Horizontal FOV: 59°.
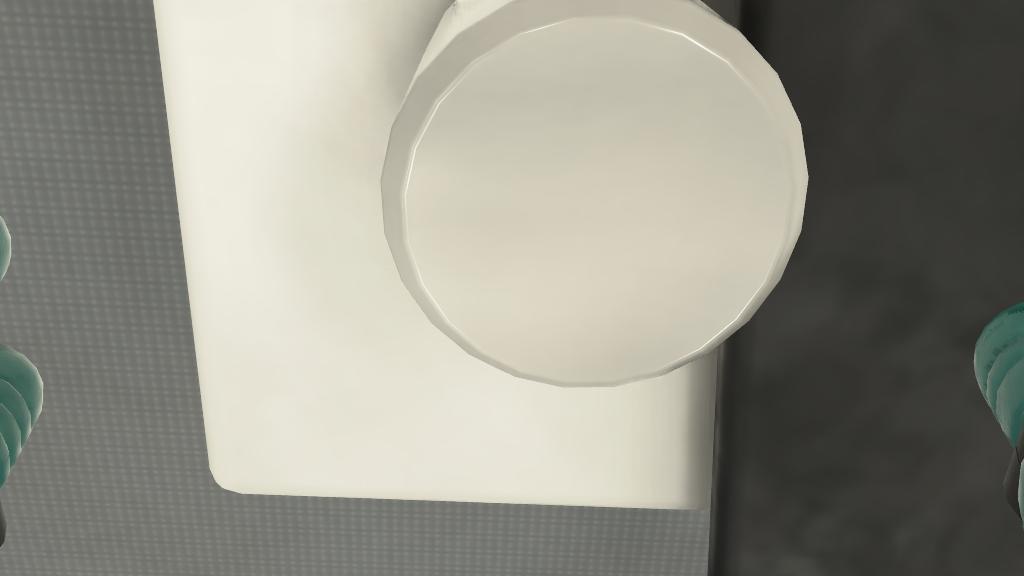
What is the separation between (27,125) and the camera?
1021mm

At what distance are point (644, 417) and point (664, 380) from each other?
0.016 m

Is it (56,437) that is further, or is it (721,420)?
(56,437)

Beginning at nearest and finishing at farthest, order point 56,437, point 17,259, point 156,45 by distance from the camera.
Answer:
point 156,45
point 17,259
point 56,437

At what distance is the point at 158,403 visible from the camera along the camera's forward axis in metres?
1.178

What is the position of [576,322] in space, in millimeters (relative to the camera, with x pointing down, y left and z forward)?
(7, -13, 188)

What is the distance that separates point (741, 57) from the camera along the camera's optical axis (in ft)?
0.548

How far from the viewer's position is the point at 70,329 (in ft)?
3.713

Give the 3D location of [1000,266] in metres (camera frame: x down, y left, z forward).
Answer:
(-0.006, -0.139, 0.259)

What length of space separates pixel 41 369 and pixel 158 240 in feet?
0.824

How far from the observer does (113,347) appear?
44.99 inches

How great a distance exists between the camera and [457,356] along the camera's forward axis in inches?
11.70

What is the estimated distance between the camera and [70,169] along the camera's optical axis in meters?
1.043

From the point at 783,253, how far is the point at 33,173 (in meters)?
1.059

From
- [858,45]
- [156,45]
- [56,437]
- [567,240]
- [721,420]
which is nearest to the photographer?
[567,240]

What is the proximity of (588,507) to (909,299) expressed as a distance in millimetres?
1030

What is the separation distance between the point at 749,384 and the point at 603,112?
0.444 ft

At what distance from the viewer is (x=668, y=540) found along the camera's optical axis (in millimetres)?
1274

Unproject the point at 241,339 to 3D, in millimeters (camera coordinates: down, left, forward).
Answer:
(17, 87, 295)

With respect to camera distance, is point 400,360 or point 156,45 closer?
point 400,360

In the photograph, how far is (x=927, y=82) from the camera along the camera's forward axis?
0.776 feet

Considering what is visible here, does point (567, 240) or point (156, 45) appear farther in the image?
point (156, 45)

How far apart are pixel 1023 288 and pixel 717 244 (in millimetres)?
134
